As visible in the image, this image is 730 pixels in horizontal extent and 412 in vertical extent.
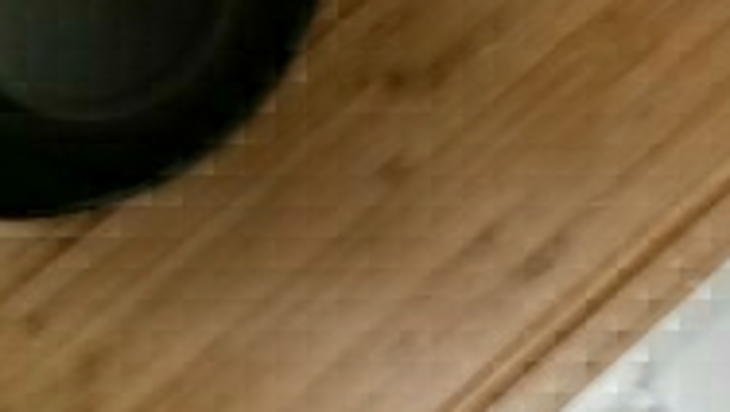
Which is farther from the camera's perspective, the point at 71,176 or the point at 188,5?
the point at 188,5

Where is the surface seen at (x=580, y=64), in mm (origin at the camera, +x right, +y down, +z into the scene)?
(69, -45, 382)

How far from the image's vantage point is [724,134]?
377 mm

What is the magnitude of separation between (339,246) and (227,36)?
0.08 m

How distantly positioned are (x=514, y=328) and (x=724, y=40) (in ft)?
0.37

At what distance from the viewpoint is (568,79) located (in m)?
0.38

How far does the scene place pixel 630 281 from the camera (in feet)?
1.22

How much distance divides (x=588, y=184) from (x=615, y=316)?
0.04 meters

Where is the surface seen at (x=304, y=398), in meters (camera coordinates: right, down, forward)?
(-0.018, 0.058, 0.373)

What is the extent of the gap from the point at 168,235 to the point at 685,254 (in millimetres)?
161

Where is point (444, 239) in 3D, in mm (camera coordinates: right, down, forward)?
(25, 10, 377)

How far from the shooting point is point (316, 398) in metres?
0.37

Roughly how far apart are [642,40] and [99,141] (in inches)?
6.95

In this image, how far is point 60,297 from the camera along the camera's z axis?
38.0cm

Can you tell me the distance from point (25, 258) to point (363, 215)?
0.352 ft

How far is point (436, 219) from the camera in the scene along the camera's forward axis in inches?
14.88

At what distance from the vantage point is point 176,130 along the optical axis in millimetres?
376

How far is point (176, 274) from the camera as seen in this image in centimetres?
37.9

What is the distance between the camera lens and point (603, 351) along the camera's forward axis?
37.1 centimetres
